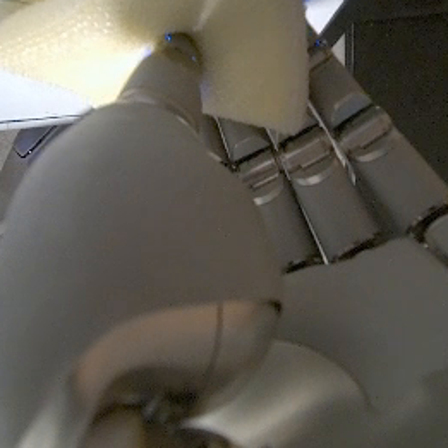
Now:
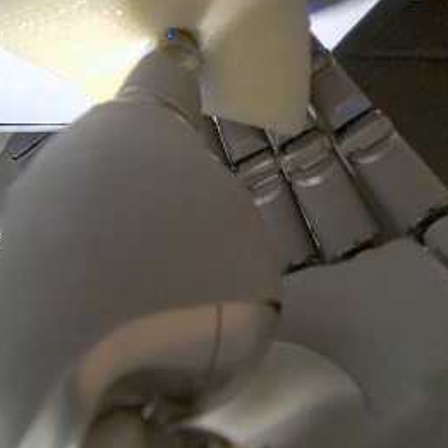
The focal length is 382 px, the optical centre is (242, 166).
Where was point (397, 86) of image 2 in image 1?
[428, 46]
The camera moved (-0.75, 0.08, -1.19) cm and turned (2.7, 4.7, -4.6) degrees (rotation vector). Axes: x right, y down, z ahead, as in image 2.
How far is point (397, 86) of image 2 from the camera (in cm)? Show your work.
Match in image 1: (428, 46)
Lens distortion: small, but non-square pixels can throw off triangulation
Estimated depth: about 75.6 cm
